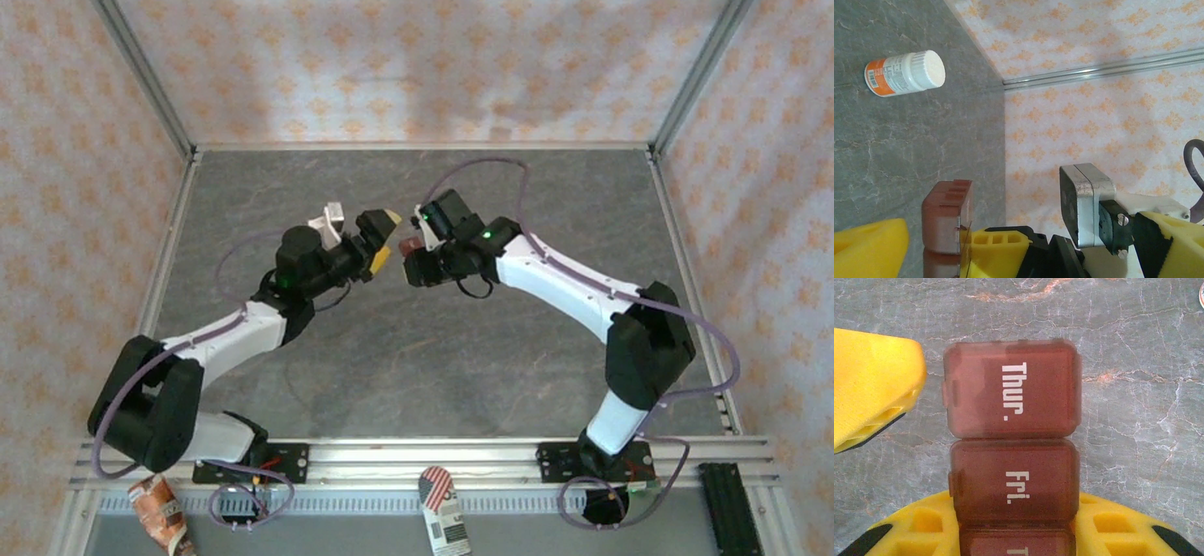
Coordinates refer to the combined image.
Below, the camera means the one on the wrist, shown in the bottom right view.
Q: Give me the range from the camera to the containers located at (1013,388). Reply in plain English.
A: 6.5 cm.
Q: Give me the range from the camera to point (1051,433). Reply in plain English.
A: 6.6 cm.
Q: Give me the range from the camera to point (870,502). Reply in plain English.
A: 28.9 cm.
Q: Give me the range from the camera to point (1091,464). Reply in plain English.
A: 21.4 cm.
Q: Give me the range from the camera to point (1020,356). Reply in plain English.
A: 6.3 cm.
